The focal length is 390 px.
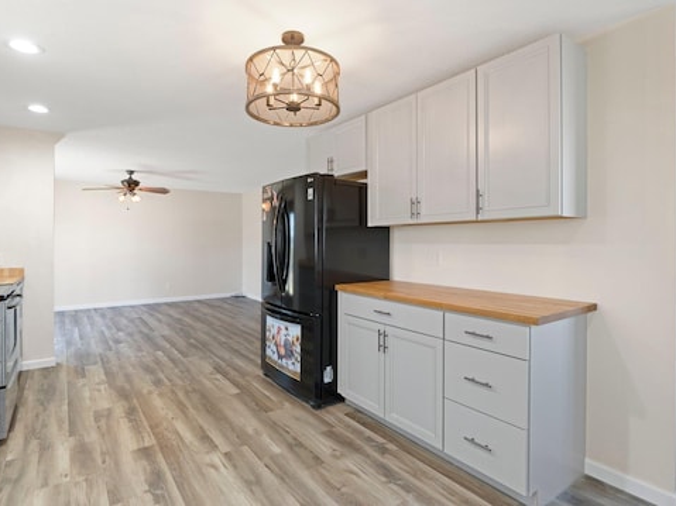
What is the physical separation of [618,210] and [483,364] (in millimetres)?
1069

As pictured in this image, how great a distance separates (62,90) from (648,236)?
3803mm

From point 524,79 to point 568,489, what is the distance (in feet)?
7.14

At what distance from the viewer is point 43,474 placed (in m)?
2.08

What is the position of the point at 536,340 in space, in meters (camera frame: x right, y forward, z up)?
(0.93, 1.88, -0.41)

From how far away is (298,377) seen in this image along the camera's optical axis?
315 cm

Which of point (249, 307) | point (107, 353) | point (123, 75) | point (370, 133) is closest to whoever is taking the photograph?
point (123, 75)

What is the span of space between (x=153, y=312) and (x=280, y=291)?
4441mm

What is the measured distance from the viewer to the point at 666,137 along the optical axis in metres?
1.95

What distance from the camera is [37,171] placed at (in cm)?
379

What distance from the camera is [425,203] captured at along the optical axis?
2.72 metres

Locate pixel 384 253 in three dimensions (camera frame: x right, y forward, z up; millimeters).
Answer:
(394, 3397, 0)

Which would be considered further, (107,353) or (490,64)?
(107,353)

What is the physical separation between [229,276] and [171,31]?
6941mm

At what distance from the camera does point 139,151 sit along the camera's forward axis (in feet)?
15.2

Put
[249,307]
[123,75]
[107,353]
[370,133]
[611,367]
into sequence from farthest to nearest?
[249,307] > [107,353] > [370,133] > [123,75] > [611,367]

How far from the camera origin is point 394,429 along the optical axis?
8.65 ft

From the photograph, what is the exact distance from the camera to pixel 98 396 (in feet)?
10.4

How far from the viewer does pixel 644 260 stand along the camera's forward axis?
79.5 inches

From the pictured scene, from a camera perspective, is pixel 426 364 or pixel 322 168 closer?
pixel 426 364

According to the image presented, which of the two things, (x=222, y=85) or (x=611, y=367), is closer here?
(x=611, y=367)

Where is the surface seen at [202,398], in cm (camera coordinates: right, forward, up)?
(-111, 316, -119)

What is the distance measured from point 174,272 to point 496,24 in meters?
7.32
